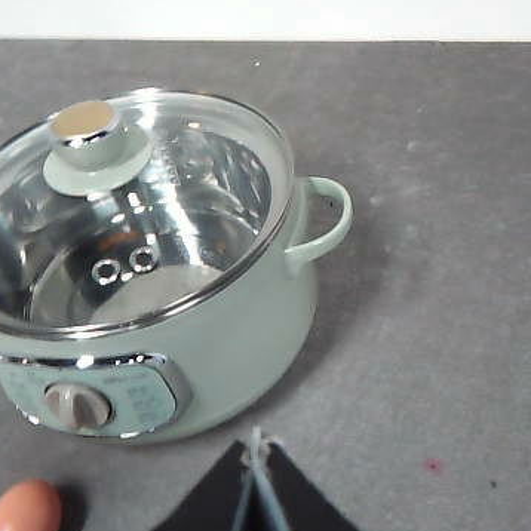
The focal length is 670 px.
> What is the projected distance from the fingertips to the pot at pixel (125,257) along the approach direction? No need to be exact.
For the fingertips to be even with the pot at pixel (125,257), the arm must advance 40 centimetres.
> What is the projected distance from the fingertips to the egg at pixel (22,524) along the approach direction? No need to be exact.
For the fingertips to be even with the egg at pixel (22,524), the arm must advance 22 centimetres.
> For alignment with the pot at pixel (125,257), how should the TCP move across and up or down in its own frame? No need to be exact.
The alignment correction needed for the pot at pixel (125,257) in the gripper's own frame is 11 centimetres to the left and 7 centimetres down.
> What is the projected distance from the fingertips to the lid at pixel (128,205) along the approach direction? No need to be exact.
For the fingertips to be even with the lid at pixel (128,205), the arm must advance 39 centimetres.
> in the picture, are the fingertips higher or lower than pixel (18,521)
The fingertips are higher in the picture.
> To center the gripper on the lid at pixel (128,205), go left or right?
To grasp the lid at pixel (128,205), the jaws have to slide left.
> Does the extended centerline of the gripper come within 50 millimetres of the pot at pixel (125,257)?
no
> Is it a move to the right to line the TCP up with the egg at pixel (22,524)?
no
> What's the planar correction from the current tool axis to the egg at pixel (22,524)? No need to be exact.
In the tool frame, pointing the fingers straight at the egg at pixel (22,524) calls for a shift of 14 centimetres to the left and 19 centimetres down.
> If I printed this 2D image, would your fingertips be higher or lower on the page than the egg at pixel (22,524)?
In the 2D image, the fingertips appear higher than the egg at pixel (22,524).
